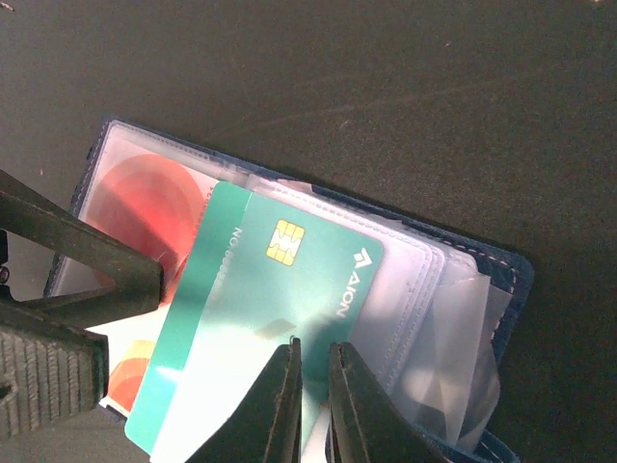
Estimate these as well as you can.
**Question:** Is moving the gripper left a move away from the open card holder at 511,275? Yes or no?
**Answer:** Yes.

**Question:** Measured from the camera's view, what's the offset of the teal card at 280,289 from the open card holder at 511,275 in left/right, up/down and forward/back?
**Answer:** Left: 5.6 cm; down: 0.6 cm; forward: 1.6 cm.

